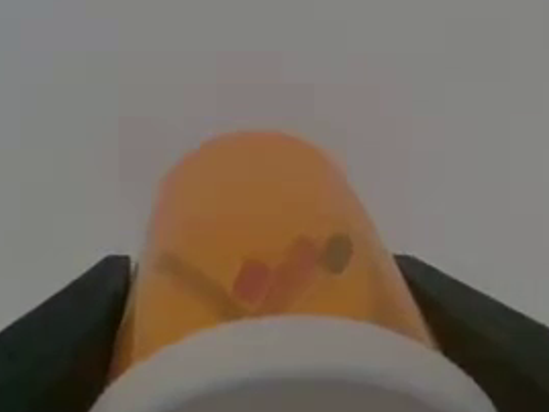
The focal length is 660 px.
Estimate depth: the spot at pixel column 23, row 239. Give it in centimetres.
Around 14.5 cm

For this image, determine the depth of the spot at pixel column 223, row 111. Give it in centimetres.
Around 14.5 cm

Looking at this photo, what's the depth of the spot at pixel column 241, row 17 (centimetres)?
Around 14.0 cm

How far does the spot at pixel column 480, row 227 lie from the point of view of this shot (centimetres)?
Around 16.2 cm

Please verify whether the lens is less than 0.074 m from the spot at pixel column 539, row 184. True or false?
False

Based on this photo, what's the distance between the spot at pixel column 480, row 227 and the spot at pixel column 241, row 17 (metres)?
Around 0.073 m

